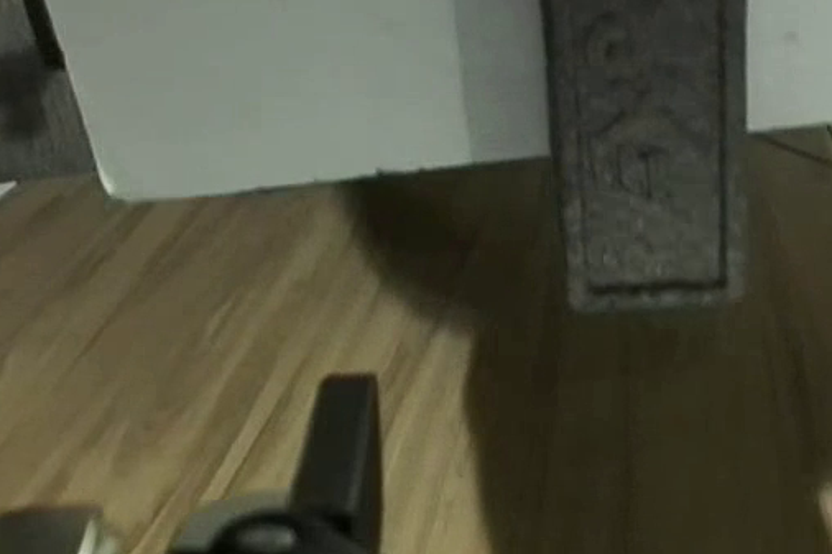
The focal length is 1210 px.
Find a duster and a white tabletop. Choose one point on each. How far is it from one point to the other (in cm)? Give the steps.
Duster: pixel (660, 48), depth ≈ 30.4 cm
White tabletop: pixel (234, 28), depth ≈ 33.7 cm
Gap across the image ≈ 11.5 cm
Depth gap = 33.7 − 30.4 = 3.3 cm
Straight-line distance = √(gap across the image² + depth gap²) = √(11.5² + 3.3²) = 12.0 cm
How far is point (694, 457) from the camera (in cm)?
69.3
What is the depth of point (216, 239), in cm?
118.1
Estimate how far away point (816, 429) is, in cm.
69.8
